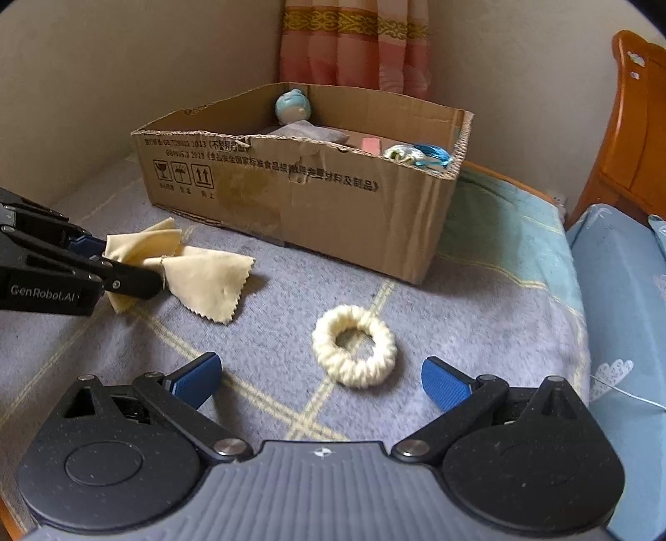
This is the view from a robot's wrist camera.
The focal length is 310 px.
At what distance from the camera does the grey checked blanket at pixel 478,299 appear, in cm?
About 18.6 centimeters.
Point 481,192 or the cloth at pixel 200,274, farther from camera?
Point 481,192.
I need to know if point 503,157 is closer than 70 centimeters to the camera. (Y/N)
N.
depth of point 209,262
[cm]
About 17.7 centimeters.
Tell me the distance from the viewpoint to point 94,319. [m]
About 0.166 meters.
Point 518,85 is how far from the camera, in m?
About 0.687 meters.
